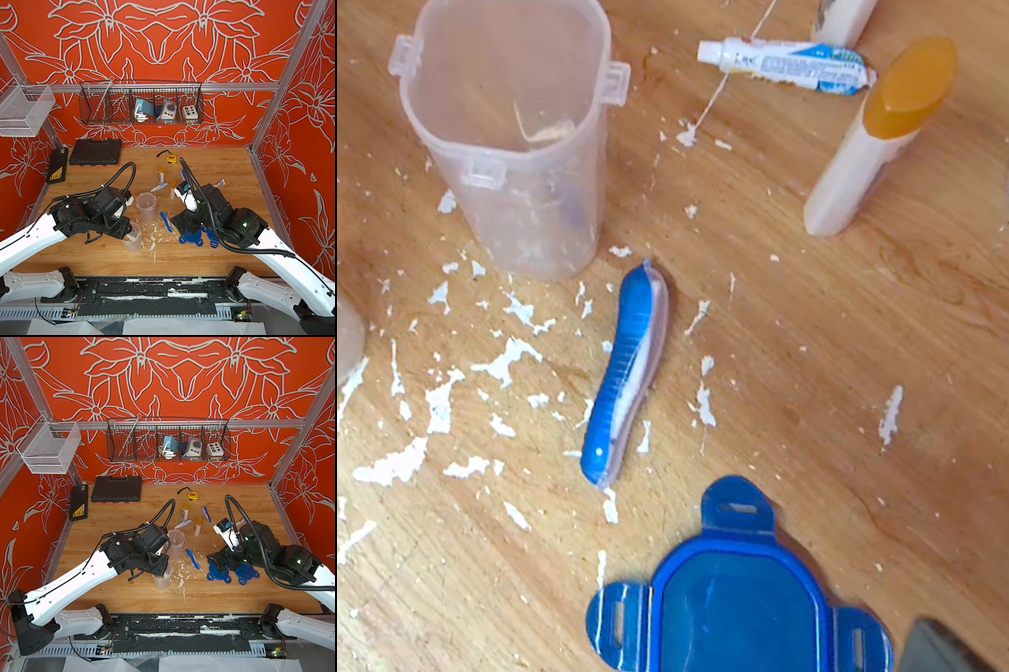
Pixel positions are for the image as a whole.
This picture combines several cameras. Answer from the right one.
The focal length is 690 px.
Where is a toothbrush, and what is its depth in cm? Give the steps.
Position in the image: (625, 370)
Edges: (600, 486), (654, 266)
Span in pixels = sqrt((654 - 600)**2 + (486 - 266)**2) = 227 px
True span ~ 10.5 cm
Depth = focal length * true span / span in pixels = 690 * 10.5 / 227 = 31.9 cm
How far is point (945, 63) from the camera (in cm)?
26.4
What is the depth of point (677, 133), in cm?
39.7
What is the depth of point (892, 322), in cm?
35.3
